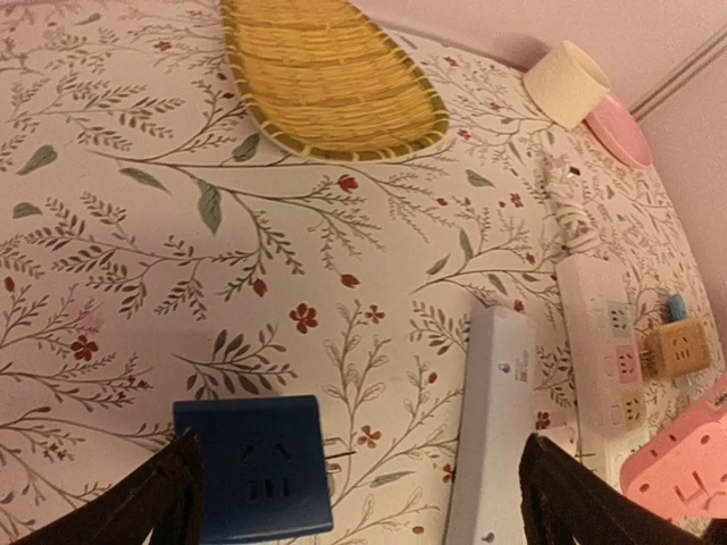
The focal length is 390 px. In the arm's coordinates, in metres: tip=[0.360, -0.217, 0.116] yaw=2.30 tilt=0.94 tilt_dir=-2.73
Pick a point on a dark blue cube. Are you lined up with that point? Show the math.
Dark blue cube: at (256, 466)
Where the gripper would land if lowered vertically: (307, 452)
Offset right in the picture ≈ -0.021 m
Offset up in the picture ≈ -0.005 m
Picture right, in the arm's axes = (cos(yaw), sin(yaw)) = (cos(2.30), sin(2.30)) = (-0.666, 0.746)
Picture up, in the arm's axes = (-sin(yaw), cos(yaw)) = (-0.746, -0.666)
Move = offset right × picture right + offset up × picture up = -0.021 × (-0.666, 0.746) + (-0.005) × (-0.746, -0.666) = (0.018, -0.012) m
Target = tip + move = (0.360, -0.217) + (0.018, -0.012) = (0.378, -0.229) m
Distance to move = √(0.018² + (-0.012)²) = 0.022 m
Lined up (within 0.02 m)? 0.022 ≥ 0.02, so no
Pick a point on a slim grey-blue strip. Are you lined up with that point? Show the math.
Slim grey-blue strip: at (495, 432)
Where the gripper would land if lowered vertically: (307, 452)
Offset right in the picture ≈ 0.123 m
Offset up in the picture ≈ 0.005 m
Picture right, in the arm's axes = (cos(yaw), sin(yaw)) = (cos(2.30), sin(2.30)) = (-0.666, 0.746)
Picture up, in the arm's axes = (-sin(yaw), cos(yaw)) = (-0.746, -0.666)
Move = offset right × picture right + offset up × picture up = 0.123 × (-0.666, 0.746) + 0.005 × (-0.746, -0.666) = (-0.086, 0.088) m
Target = tip + move = (0.360, -0.217) + (-0.086, 0.088) = (0.274, -0.129) m
Distance to move = √((-0.086)² + 0.088²) = 0.123 m
Lined up (within 0.02 m)? 0.123 ≥ 0.02, so no
